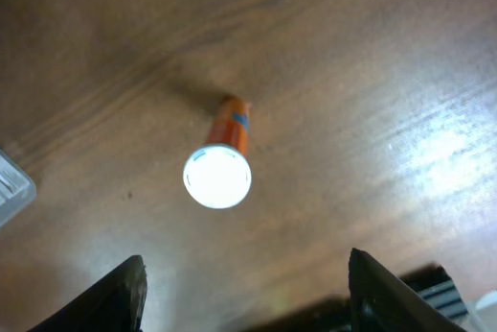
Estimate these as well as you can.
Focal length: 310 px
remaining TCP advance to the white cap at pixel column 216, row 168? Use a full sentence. The axial distance from the jaws to the white cap at pixel column 216, row 168 is 2.8 inches.
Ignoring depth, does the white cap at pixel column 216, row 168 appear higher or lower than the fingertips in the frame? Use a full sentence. The white cap at pixel column 216, row 168 is higher in the frame.
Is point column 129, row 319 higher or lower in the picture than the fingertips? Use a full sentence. In the picture, point column 129, row 319 appears lower than the fingertips.
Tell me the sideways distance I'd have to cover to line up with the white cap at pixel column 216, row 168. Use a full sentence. Laterally, the white cap at pixel column 216, row 168 lies away from the gripper tips by 0.4 inches left.
